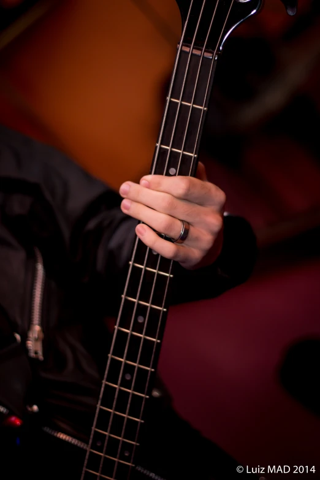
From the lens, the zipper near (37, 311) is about 690 millimeters away.
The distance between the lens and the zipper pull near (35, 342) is 675 millimeters.
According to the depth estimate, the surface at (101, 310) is 761 millimeters from the camera.
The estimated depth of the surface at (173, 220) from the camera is 550 millimeters.
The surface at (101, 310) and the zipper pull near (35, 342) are 111 millimeters apart.
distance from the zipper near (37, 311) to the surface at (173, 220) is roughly 230 millimeters
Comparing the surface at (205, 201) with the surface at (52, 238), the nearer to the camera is the surface at (205, 201).
